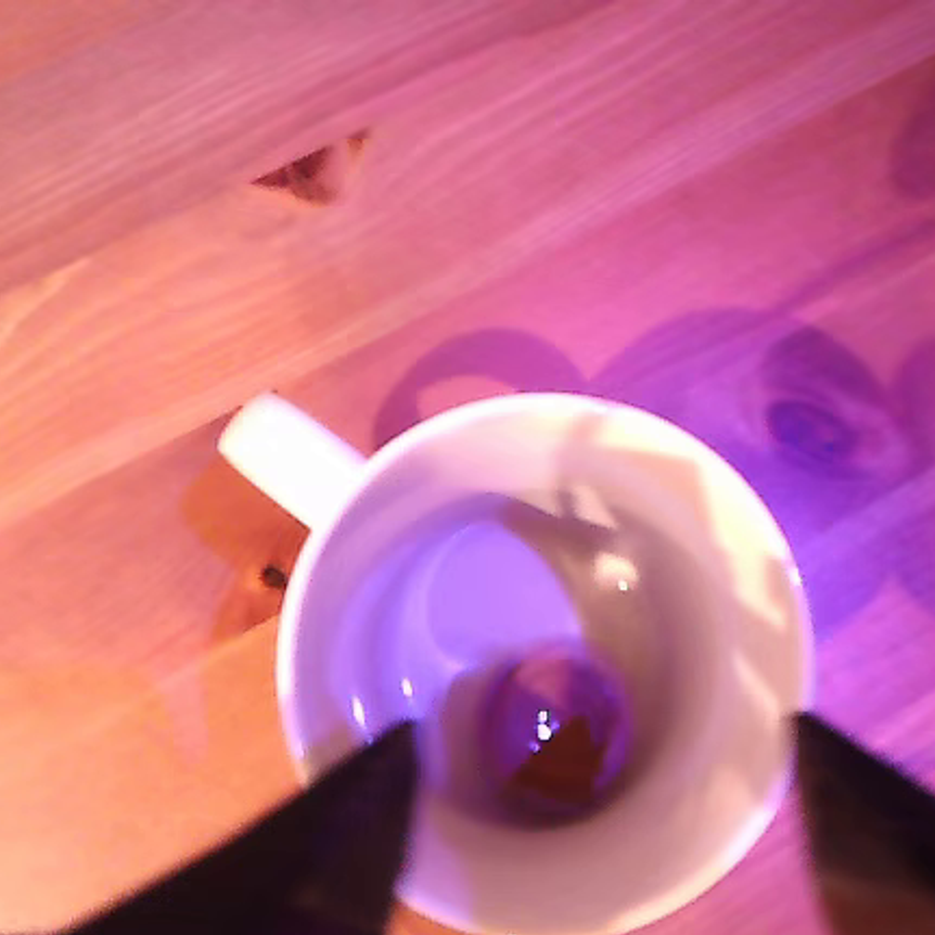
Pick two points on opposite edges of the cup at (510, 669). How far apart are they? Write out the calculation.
Real size ~ 8.1 cm
Edges: (276, 669), (810, 669)
Apparent size = 810 - 276 = 534 px
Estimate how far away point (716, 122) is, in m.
0.25
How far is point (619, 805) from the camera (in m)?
0.19
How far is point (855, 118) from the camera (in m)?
0.25
